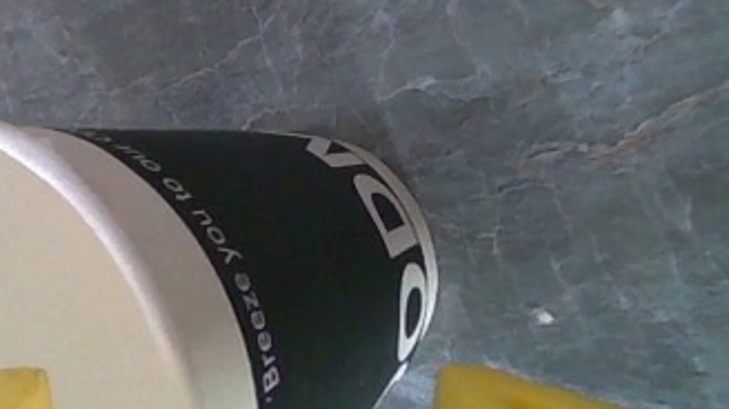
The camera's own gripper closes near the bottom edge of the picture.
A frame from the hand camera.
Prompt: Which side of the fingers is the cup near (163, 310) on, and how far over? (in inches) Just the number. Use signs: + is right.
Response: -0.4

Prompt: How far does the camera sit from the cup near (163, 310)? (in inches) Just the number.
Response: 4.1

